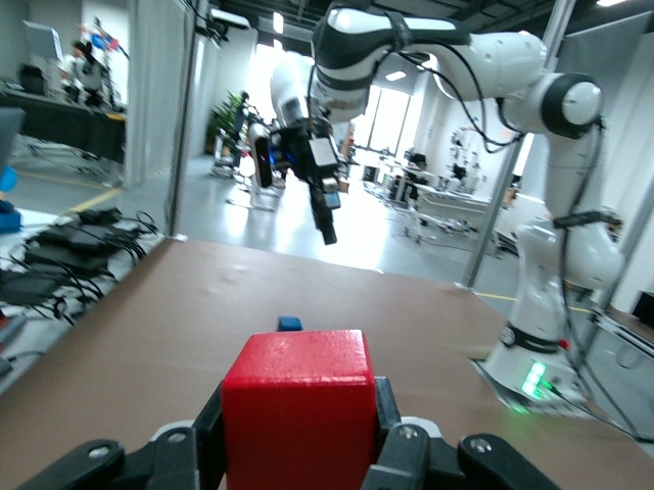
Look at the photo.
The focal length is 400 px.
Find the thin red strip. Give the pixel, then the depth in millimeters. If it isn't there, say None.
None

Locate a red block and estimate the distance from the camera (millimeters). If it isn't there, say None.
297,403, 125 millimetres

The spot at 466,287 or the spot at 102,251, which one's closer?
spot at 102,251

